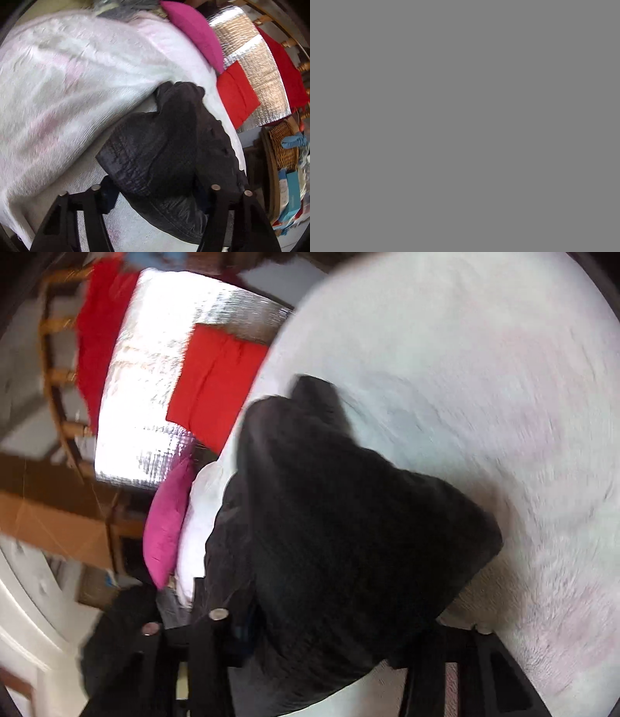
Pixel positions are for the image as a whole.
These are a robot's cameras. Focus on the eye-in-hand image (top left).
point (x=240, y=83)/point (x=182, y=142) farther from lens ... Point (x=240, y=83).
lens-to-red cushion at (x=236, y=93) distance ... 0.66 m.
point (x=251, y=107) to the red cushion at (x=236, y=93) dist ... 0.20 m.
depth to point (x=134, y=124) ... 0.10 m.
